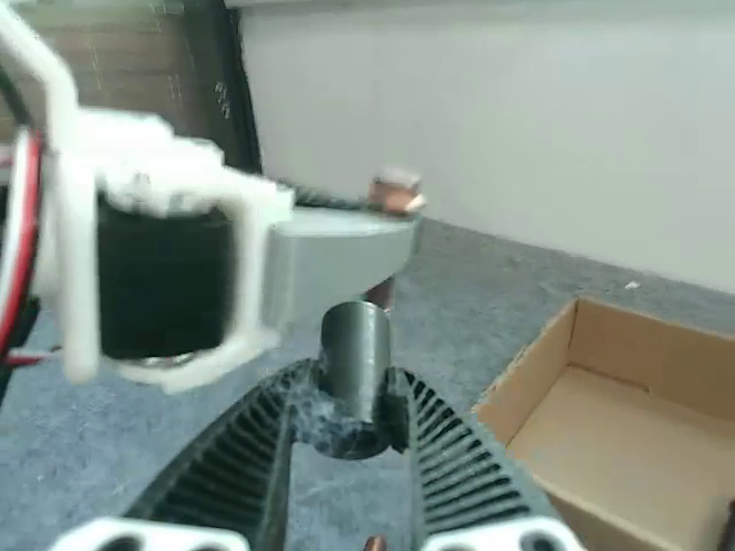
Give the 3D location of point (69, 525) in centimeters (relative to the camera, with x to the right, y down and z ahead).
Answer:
(-15.6, 12.5, 25.8)

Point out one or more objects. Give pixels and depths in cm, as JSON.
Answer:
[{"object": "black sleeve", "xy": [355, 350], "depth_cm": 11.6}]

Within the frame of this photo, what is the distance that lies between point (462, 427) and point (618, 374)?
267 millimetres

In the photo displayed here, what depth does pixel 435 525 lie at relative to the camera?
0.078m

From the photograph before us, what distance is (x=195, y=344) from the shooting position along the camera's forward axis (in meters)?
0.104

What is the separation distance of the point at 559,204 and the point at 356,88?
0.277 metres

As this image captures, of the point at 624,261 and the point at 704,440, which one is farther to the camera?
the point at 624,261

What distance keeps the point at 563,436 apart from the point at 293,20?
574mm

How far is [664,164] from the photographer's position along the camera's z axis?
42.2cm

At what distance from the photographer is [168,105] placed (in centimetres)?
70.8

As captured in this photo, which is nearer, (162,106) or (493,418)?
(493,418)

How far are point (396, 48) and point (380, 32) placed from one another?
0.027 metres

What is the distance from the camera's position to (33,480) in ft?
0.937

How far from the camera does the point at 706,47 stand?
1.224 feet

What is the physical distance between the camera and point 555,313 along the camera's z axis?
408 mm

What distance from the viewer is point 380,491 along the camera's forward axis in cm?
26.6

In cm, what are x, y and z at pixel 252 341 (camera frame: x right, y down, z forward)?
(-2.8, 1.4, 11.1)

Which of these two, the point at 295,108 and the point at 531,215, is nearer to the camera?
the point at 531,215
